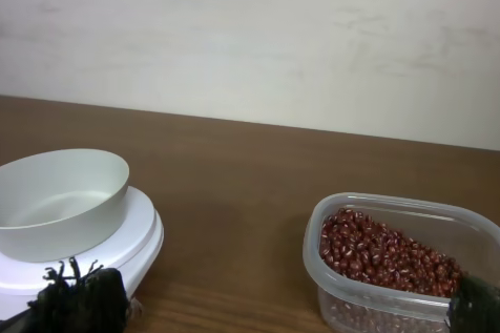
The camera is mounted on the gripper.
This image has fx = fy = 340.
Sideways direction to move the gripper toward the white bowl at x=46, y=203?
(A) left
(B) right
A

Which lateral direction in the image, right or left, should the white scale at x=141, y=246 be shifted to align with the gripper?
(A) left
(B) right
B

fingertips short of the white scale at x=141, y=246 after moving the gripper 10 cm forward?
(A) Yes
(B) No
A

